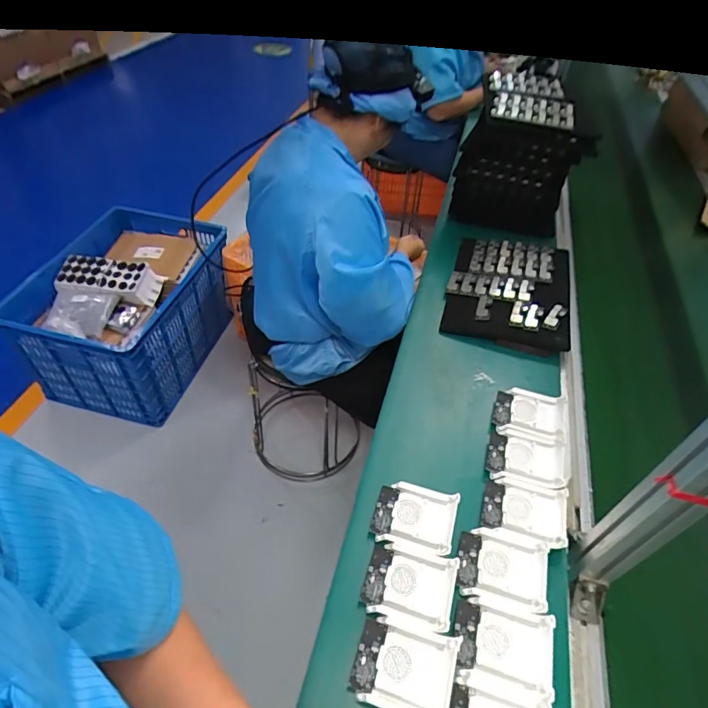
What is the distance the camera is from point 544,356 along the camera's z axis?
0.94m

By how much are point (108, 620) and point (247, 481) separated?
4.452ft

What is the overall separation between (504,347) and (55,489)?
0.85m

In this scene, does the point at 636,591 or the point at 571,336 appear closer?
the point at 636,591

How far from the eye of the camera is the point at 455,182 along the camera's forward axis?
1237 millimetres

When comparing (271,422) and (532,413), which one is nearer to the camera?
(532,413)

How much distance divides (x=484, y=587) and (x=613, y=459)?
1.686ft

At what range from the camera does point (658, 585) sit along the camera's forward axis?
638 millimetres

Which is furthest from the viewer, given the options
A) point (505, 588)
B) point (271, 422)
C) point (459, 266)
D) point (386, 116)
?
point (271, 422)

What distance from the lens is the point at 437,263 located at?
1164 millimetres

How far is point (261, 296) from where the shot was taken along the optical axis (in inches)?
47.67

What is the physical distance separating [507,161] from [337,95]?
0.48 m

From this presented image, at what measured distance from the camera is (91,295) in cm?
162.7

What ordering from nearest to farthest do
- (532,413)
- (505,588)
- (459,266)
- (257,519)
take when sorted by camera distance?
(505,588), (532,413), (459,266), (257,519)

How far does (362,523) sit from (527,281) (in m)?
0.69

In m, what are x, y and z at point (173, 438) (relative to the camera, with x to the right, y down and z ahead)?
(-0.659, 0.309, 1.725)

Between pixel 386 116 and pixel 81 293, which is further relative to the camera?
pixel 81 293

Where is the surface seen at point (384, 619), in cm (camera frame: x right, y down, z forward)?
(3.8, 32.5, 58.1)

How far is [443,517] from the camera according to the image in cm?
66.2

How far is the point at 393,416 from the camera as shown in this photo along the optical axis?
32.13 inches

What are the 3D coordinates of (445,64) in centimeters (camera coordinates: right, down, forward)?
(34.8, -110.4, 180.7)

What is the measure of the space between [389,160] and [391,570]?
206.6 cm

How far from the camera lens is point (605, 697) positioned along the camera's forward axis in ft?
1.85
